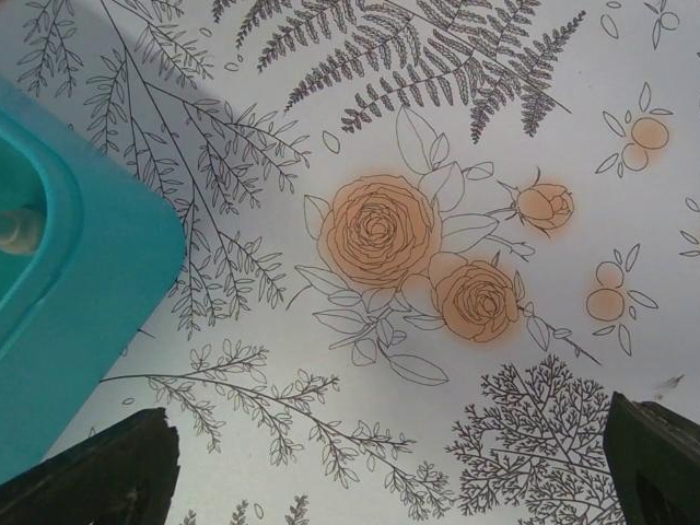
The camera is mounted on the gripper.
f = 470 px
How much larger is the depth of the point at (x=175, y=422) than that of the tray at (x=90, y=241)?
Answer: 4.5 centimeters
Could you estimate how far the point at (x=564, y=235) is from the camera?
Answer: 15.4 centimeters
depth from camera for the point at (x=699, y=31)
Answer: 15.5 centimeters
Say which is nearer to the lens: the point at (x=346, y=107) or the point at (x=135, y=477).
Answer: the point at (x=135, y=477)
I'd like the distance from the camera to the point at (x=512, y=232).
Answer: 15.6 centimeters
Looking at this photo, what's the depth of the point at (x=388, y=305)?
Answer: 15.9 centimeters
